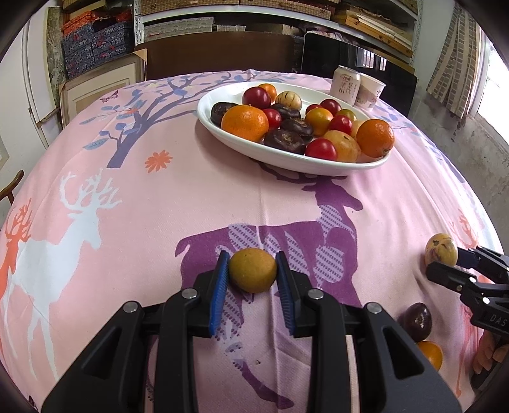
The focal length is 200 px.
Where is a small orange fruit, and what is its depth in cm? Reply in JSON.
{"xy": [248, 122], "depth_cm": 16.9}
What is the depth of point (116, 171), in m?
0.177
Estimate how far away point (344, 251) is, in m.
0.138
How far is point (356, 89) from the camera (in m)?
0.330
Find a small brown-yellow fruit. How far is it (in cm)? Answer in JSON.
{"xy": [251, 268], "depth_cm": 10.6}
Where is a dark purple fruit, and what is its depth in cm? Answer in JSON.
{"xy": [218, 111], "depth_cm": 20.9}
